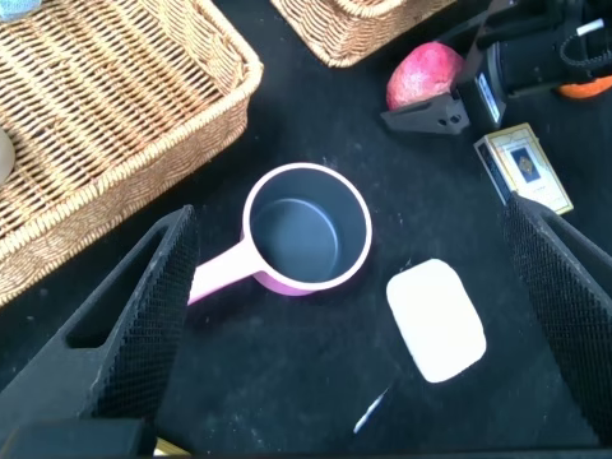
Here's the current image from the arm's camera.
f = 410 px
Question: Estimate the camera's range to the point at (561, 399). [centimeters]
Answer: 33.9 cm

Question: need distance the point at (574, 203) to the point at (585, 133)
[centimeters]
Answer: 9.4 cm

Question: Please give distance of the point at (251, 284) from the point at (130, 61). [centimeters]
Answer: 19.8 cm

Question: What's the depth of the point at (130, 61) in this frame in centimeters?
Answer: 32.2 cm

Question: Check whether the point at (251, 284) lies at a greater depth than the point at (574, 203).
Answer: nope

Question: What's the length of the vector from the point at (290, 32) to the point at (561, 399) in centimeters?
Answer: 39.9 cm

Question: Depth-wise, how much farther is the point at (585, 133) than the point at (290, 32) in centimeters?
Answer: 6.9 cm

